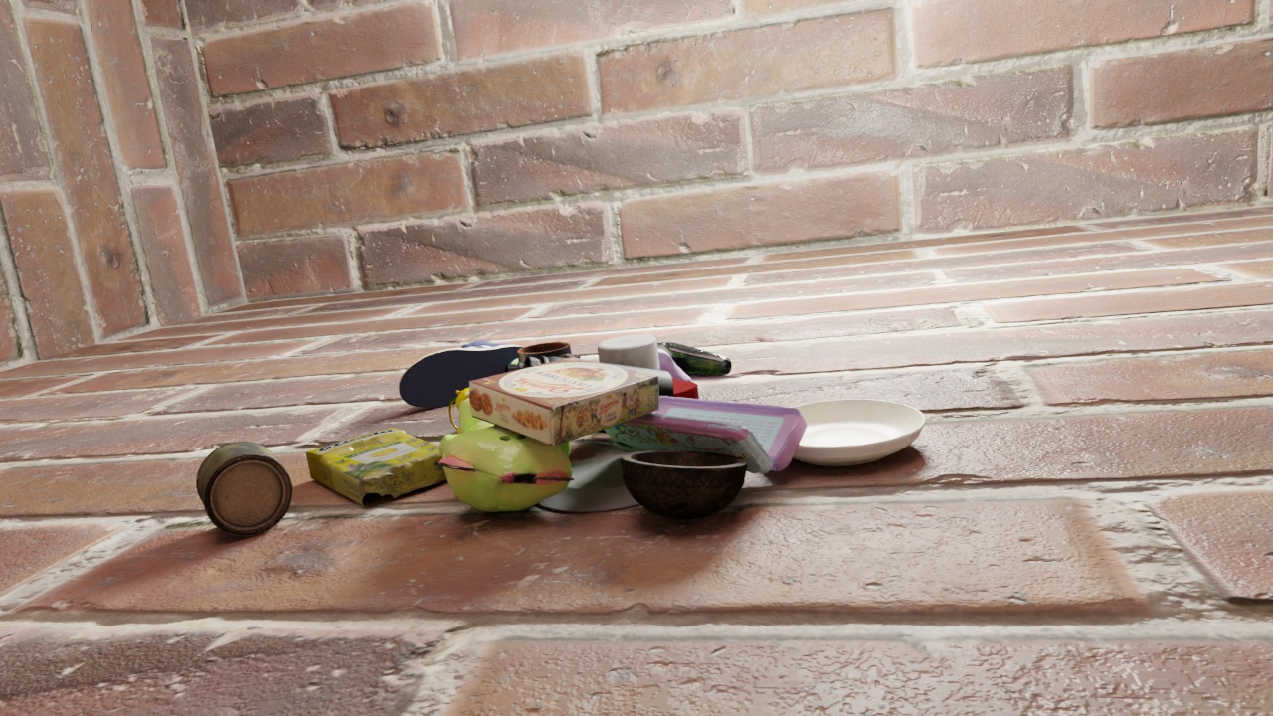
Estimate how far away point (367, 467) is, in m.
1.089
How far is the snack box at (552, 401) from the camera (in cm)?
96.0
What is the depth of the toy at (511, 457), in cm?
97.9
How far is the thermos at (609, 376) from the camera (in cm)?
111.8
